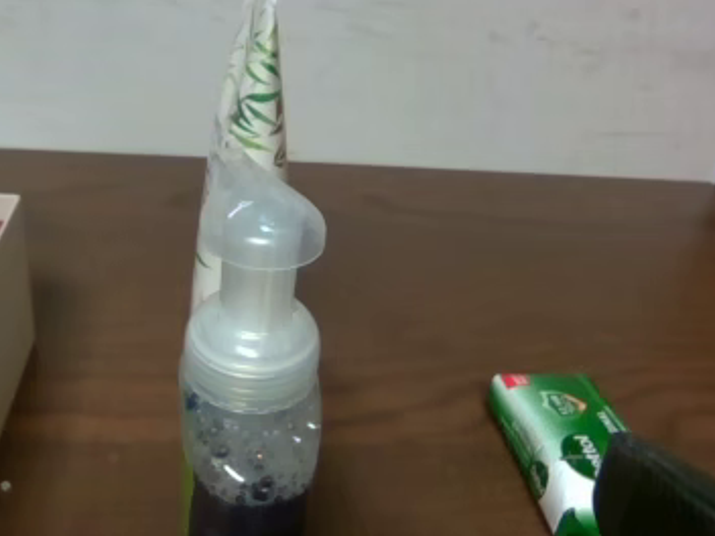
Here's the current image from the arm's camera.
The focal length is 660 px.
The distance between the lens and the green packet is 0.317 meters.
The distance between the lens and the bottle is 0.184 meters.
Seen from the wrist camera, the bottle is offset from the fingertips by 0.006 meters to the left.
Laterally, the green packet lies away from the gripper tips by 0.138 meters to the right.
